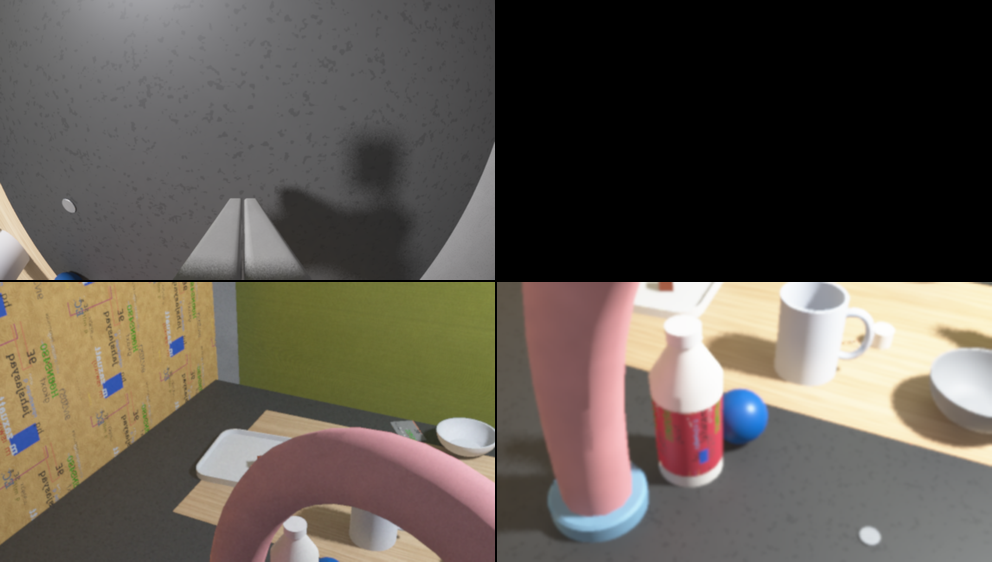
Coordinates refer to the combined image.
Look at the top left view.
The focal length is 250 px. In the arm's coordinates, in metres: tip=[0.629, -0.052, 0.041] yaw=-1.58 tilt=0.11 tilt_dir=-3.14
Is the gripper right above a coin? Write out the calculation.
Coin: at (69, 205)
Spot straight below the gripper: (243, 152)
Offset right in the image ≈ -0.194 m
Offset up in the image ≈ -0.072 m
Image right, in the arm's axes = (cos(yaw), sin(yaw)) = (cos(-1.58), sin(-1.58)) = (-0.009, -1.000)
Image up, in the arm's axes = (-sin(yaw), cos(yaw)) = (1.000, -0.009)
Move = offset right × image right + offset up × image up = -0.194 × (-0.009, -1.000) + (-0.072) × (1.000, -0.009) = (-0.070, 0.195) m
Target = tip + move = (0.629, -0.052) + (-0.070, 0.195) = (0.559, 0.143) m
Length of the move = √((-0.070)² + 0.195²) = 0.207 m
Lined up (within 0.02 m)? 0.207 ≥ 0.02, so no
